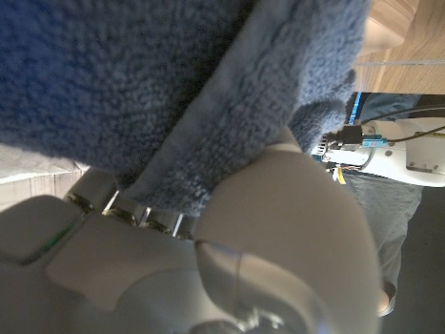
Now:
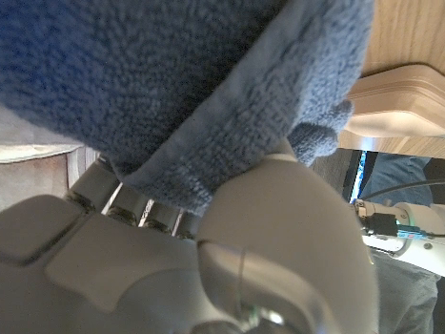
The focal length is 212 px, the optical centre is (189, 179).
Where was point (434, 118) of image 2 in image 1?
[391, 25]
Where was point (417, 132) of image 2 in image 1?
[379, 43]
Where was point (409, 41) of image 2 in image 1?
out of view
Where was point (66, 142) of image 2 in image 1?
hidden
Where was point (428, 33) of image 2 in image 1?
out of view
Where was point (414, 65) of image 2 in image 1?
out of view
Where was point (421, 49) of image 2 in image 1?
out of view
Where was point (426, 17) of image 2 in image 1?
out of view
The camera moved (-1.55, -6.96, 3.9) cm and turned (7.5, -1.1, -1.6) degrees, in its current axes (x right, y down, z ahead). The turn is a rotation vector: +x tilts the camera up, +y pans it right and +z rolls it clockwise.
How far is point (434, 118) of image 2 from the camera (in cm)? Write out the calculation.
Match in image 1: (391, 25)
Lens distortion: small, but non-square pixels can throw off triangulation
Depth by eye ≈ 23.3 cm
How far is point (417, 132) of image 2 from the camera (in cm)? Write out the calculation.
Match in image 1: (379, 43)
Lens distortion: small, but non-square pixels can throw off triangulation
Depth by eye ≈ 26.0 cm
